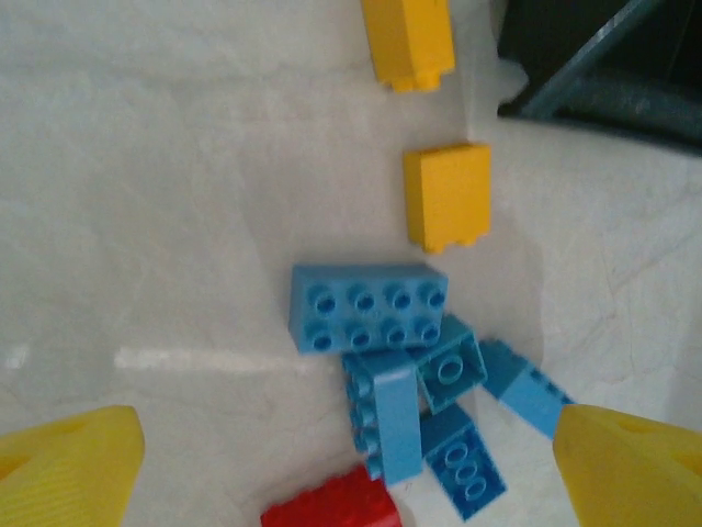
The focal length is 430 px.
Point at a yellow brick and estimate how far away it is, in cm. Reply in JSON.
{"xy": [446, 180], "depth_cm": 17.1}
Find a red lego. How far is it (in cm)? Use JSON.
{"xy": [349, 500], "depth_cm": 20.9}
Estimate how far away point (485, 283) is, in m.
0.215
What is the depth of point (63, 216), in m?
0.145
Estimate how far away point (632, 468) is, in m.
0.069
